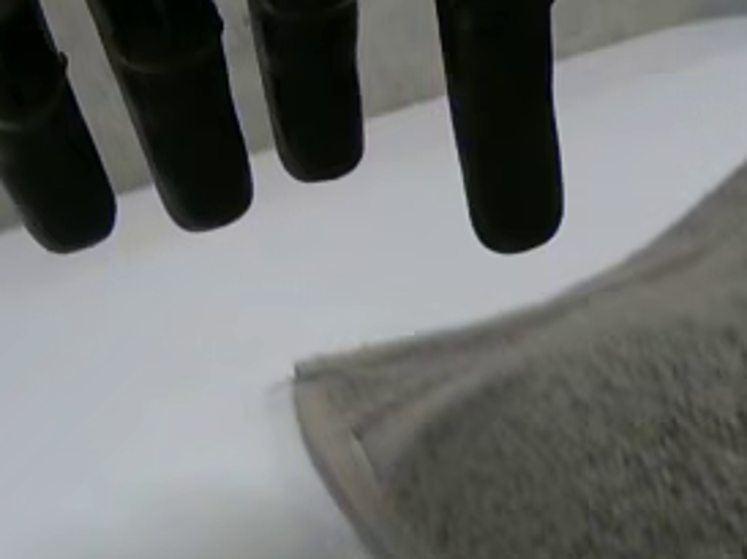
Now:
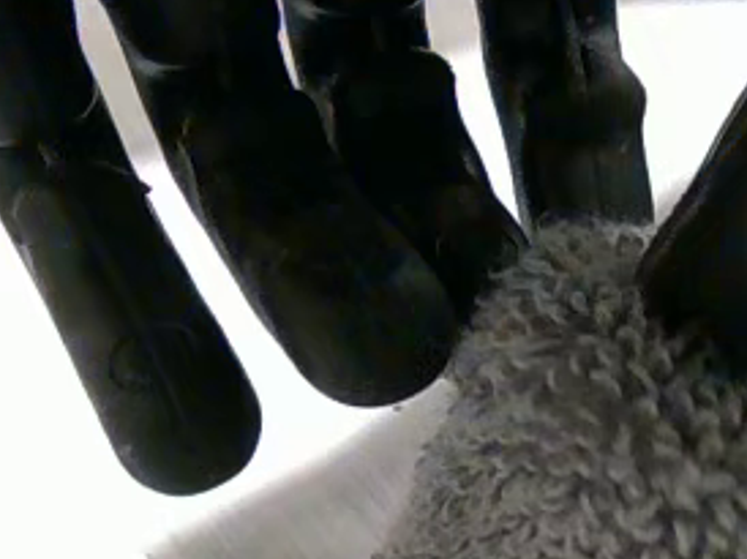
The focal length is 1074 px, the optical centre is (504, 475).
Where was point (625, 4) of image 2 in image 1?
[708, 18]
